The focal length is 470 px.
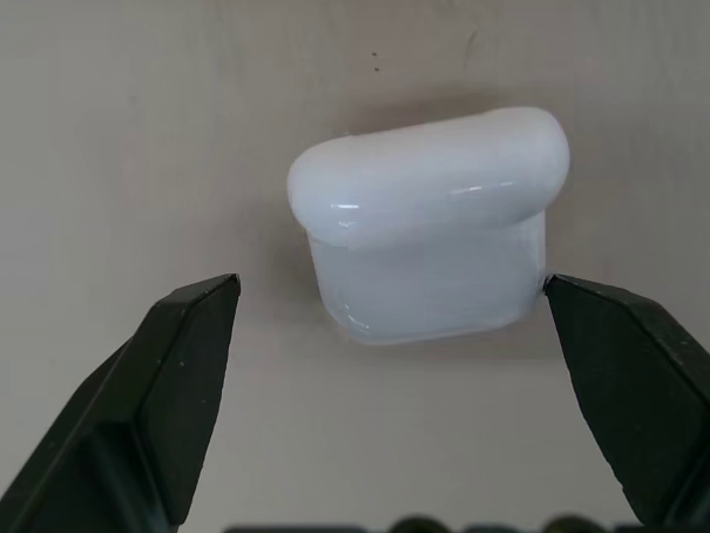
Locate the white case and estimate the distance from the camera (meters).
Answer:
[424,225], 0.078 meters

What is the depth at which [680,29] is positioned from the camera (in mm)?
89

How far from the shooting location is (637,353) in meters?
0.072

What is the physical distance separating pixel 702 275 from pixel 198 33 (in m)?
0.122

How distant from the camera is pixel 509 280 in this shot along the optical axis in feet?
0.305

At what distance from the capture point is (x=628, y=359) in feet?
0.242

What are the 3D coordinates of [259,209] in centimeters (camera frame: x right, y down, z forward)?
(-2.1, -1.3, 10.5)

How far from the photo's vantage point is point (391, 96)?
9.5cm

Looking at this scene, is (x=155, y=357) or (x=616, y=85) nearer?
(x=155, y=357)

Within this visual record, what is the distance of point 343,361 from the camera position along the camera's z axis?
4.31 inches

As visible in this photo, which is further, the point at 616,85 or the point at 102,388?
the point at 616,85

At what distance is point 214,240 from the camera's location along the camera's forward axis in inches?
4.22

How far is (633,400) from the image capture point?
7.3 cm

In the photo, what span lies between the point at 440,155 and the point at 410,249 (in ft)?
0.062

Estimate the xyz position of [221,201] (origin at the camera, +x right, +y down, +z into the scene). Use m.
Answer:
(-0.030, -0.015, 0.104)

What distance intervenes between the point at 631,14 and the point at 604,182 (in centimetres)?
3.2

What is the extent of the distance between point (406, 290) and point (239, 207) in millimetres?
42

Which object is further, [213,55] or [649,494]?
[213,55]
